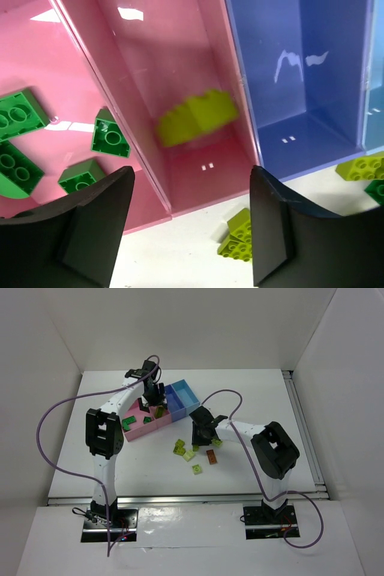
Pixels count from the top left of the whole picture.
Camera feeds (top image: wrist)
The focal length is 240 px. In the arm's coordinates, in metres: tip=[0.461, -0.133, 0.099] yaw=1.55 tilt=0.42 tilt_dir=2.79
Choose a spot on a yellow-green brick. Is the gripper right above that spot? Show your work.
Yellow-green brick: pixel (197, 117)
Going straight down, the gripper lands at: (177, 142)
Error right in the picture ~ 0.015 m
Error up in the picture ~ 0.023 m
Picture right, in the arm's axes = (cos(yaw), sin(yaw)) = (cos(1.55), sin(1.55)) = (0.021, 1.000)
Picture up, in the arm's axes = (-sin(yaw), cos(yaw)) = (-1.000, 0.021)
Move = error right * picture right + error up * picture up = 0.015 * (0.021, 1.000) + 0.023 * (-1.000, 0.021) = (-0.023, 0.015) m
Target = tip + move = (0.461, -0.133) + (-0.023, 0.015) = (0.438, -0.118) m
Length of the move = sqrt((-0.023)**2 + 0.015**2) = 0.027 m
Lined up (within 0.02 m)? 0.027 >= 0.02, so no
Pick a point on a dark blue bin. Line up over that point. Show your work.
Dark blue bin: pixel (300, 90)
Going straight down, the gripper lands at: (177, 142)
Error right in the picture ~ 0.117 m
Error up in the picture ~ 0.029 m
Picture right, in the arm's axes = (cos(yaw), sin(yaw)) = (cos(1.55), sin(1.55)) = (0.021, 1.000)
Picture up, in the arm's axes = (-sin(yaw), cos(yaw)) = (-1.000, 0.021)
Move = error right * picture right + error up * picture up = 0.117 * (0.021, 1.000) + 0.029 * (-1.000, 0.021) = (-0.027, 0.118) m
Target = tip + move = (0.461, -0.133) + (-0.027, 0.118) = (0.434, -0.015) m
Length of the move = sqrt((-0.027)**2 + 0.118**2) = 0.121 m
Lined up before moving (within 0.02 m)? 0.121 >= 0.02, so no
